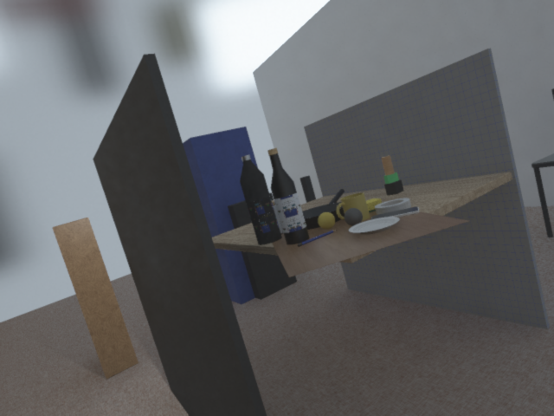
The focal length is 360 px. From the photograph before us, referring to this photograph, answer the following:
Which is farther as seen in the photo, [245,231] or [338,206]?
[245,231]

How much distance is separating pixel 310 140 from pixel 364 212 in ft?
3.446

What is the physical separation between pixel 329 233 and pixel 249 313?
4.604 ft

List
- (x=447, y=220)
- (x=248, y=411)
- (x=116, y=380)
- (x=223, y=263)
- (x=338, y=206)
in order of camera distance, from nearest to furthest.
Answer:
1. (x=248, y=411)
2. (x=447, y=220)
3. (x=338, y=206)
4. (x=116, y=380)
5. (x=223, y=263)

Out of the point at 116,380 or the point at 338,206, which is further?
the point at 116,380

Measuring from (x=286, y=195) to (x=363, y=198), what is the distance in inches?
10.54

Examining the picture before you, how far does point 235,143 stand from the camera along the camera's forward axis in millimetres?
2582

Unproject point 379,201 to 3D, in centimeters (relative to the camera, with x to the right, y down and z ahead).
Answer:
(36.4, -2.3, 128.0)

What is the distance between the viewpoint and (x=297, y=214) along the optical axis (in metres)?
1.111

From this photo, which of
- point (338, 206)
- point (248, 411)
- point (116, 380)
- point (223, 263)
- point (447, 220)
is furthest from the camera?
point (223, 263)

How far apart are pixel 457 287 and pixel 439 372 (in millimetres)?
461

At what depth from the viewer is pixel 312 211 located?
147.2cm

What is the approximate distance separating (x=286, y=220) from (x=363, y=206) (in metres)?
0.269

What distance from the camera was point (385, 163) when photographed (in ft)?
4.980

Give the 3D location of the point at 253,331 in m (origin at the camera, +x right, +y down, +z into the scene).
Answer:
(-0.135, 0.701, 2.050)

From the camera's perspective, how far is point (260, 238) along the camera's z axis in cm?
125.1

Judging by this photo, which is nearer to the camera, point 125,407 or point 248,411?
point 248,411

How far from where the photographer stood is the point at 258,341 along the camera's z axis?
6.281ft

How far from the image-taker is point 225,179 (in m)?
2.524

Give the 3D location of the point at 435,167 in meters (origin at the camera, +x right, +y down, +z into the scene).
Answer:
(0.670, -0.170, 1.523)

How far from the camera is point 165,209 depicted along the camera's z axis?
2.677ft

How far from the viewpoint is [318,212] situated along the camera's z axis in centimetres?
146.5

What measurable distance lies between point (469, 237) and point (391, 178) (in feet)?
1.304
